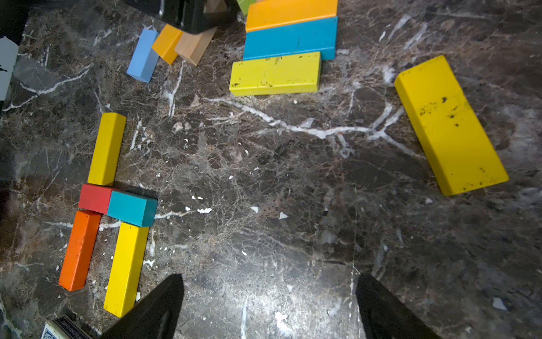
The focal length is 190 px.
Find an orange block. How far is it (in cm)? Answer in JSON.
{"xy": [74, 272], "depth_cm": 23.8}
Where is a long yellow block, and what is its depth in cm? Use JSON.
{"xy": [288, 73], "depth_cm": 17.6}
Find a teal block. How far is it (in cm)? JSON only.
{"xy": [132, 208], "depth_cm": 21.7}
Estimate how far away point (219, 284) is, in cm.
18.6
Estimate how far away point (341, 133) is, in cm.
16.7
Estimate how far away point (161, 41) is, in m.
0.240
